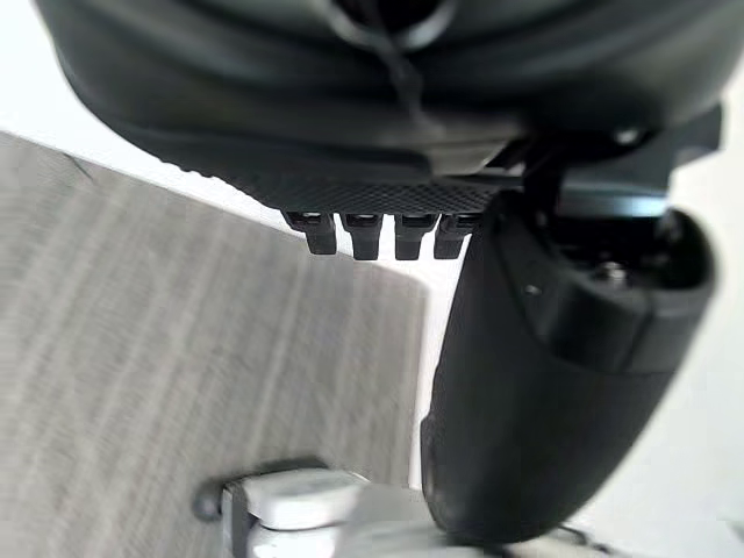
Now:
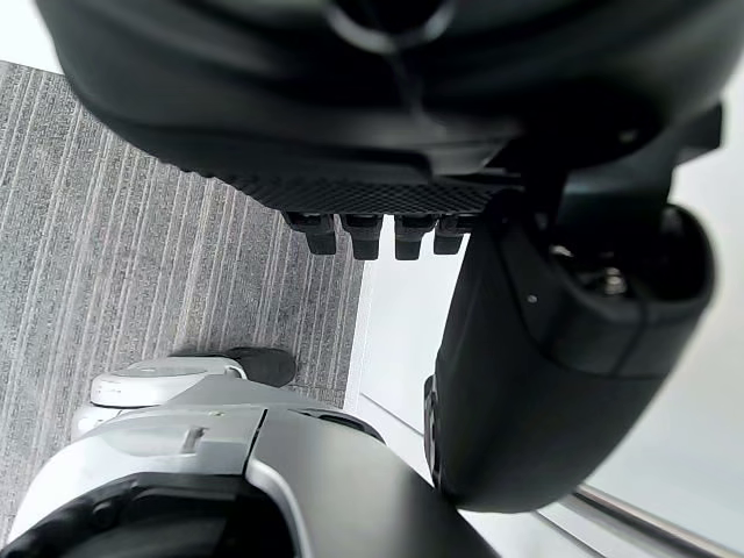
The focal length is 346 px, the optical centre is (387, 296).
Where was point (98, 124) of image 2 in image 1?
[209, 238]
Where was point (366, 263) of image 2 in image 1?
[424, 368]
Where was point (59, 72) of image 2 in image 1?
[183, 193]
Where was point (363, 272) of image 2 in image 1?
[420, 376]
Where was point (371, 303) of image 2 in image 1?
hidden
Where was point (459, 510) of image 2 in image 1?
out of view
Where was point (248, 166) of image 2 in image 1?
on the gripper
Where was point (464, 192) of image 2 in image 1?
on the gripper
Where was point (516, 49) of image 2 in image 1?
on the gripper
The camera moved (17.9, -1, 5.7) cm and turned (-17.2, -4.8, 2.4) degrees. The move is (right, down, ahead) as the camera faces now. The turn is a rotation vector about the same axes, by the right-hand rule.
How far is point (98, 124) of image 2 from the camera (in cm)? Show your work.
Same point in image 1: (209, 238)
Lens distortion: small
With the camera's turn undone = (209, 238) rotated by (17.2, 4.8, -2.4) degrees = (225, 135)
Parallax in x = 225 - 98 = 127 px
Pixels from centre = 225 - 387 = -162 px
Depth = (focal length * move right - pixels from centre * move ahead) / parallax = (346 * 17.9 - (-162) * 5.7) / 127 = (6193.4 - (-923.4)) / 127 = 7116.8 / 127 = 56.0 cm
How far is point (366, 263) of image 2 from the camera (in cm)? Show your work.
Same point in image 1: (424, 368)
Lens distortion: small
With the camera's turn undone = (424, 368) rotated by (17.2, 4.8, -2.4) degrees = (454, 261)
Parallax in x = 454 - 366 = 88 px
Pixels from centre = 454 - 387 = 67 px
Depth = (focal length * move right - pixels from centre * move ahead) / parallax = (346 * 17.9 - 67 * 5.7) / 88 = (6193.4 - 381.9) / 88 = 5811.5 / 88 = 66.0 cm
